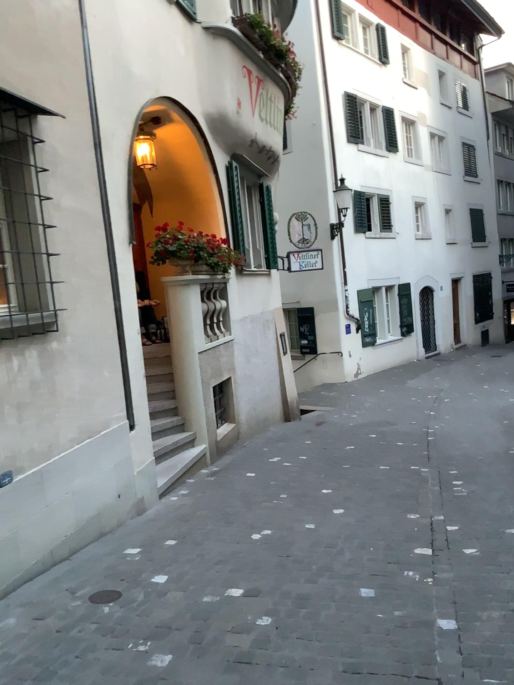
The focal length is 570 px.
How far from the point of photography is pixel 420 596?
3111mm

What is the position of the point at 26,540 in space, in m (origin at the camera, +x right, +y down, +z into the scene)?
(-1.39, 1.24, 3.45)

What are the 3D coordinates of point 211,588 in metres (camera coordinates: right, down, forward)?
(-0.25, 1.45, 3.27)

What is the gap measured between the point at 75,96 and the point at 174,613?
3.63 m

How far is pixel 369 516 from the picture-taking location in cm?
456

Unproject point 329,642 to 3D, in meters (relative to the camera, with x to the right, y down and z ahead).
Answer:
(0.34, 1.44, 2.67)

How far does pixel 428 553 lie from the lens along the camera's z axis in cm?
373

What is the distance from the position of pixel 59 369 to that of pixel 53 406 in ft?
0.85

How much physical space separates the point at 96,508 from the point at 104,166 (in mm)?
2750

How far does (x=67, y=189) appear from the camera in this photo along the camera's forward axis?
419 centimetres

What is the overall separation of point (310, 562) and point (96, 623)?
1369 mm

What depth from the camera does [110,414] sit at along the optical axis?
4617 millimetres

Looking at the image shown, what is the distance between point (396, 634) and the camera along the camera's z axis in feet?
8.95

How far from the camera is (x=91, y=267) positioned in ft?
14.7

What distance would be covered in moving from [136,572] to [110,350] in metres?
1.86

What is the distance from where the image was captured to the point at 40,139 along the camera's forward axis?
12.8 ft

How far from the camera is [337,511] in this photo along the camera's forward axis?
471 cm

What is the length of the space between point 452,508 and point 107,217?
374 centimetres
